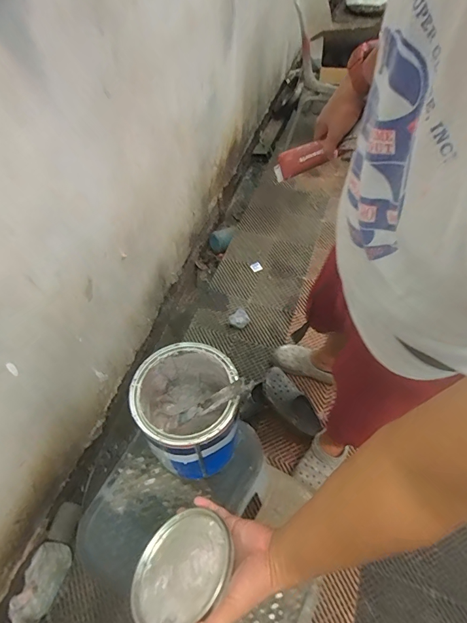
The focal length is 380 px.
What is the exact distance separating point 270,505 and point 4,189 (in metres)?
0.919

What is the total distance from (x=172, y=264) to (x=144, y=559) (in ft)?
4.329

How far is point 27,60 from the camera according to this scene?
28.66 inches

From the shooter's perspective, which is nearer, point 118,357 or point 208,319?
point 118,357

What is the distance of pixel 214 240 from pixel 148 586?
1.659 m

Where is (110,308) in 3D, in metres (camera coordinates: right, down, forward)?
(-0.409, -0.010, 1.251)

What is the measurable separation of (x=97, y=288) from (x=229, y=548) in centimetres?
86.5

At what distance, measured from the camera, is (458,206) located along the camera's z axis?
0.748 feet

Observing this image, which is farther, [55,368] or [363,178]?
[55,368]

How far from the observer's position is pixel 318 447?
1237mm

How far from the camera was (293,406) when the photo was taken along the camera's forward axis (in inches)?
50.20

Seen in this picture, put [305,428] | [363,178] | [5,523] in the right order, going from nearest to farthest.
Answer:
[363,178] < [5,523] < [305,428]

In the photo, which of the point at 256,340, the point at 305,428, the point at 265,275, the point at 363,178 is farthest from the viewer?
the point at 265,275

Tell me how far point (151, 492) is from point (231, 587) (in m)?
0.270

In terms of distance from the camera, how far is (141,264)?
4.554ft

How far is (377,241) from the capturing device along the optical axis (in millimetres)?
381

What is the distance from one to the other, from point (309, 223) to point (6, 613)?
1902 millimetres

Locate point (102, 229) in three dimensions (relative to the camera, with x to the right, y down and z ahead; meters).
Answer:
(-0.390, -0.244, 1.122)

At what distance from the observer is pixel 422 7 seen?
0.237 meters

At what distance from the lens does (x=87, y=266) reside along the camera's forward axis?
107.9cm

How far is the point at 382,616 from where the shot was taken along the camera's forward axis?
3.400 ft

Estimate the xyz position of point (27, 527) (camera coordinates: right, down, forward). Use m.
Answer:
(-0.620, 0.649, 1.137)

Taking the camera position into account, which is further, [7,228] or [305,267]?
[305,267]
